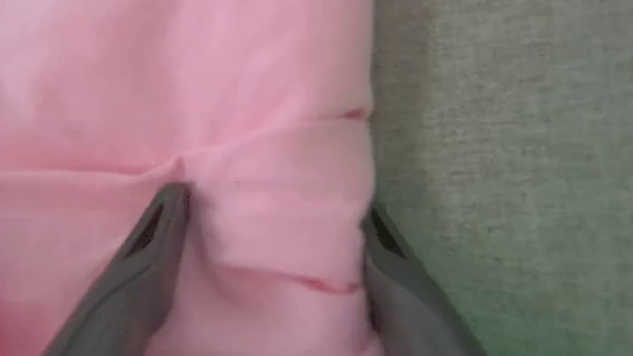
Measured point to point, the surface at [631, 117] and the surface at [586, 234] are 2.3 centimeters apart.
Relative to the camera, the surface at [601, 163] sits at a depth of 9.0 centimeters.
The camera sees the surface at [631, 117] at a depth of 8.8 centimeters.
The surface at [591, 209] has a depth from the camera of 9.0 centimeters.
